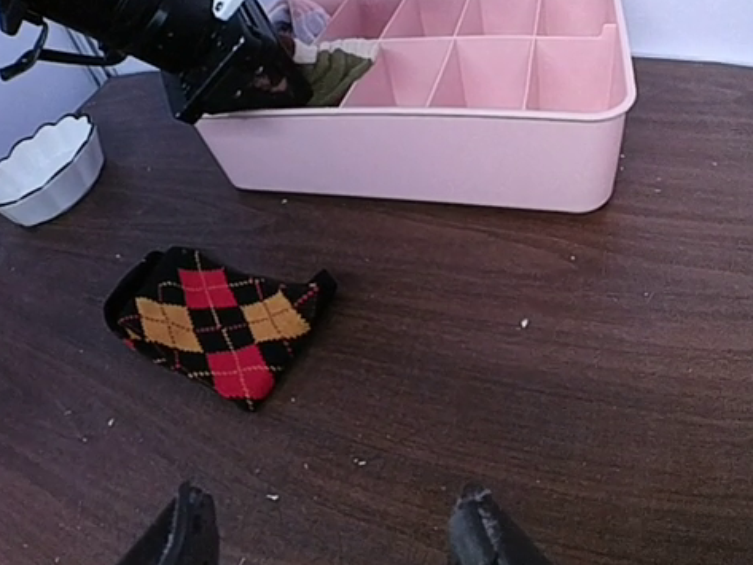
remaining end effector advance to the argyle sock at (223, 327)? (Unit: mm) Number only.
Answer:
206
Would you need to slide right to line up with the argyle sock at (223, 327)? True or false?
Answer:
False.
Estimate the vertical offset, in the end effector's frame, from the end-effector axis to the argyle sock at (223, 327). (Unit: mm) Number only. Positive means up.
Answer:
-99
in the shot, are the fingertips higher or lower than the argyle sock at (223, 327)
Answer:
Lower.
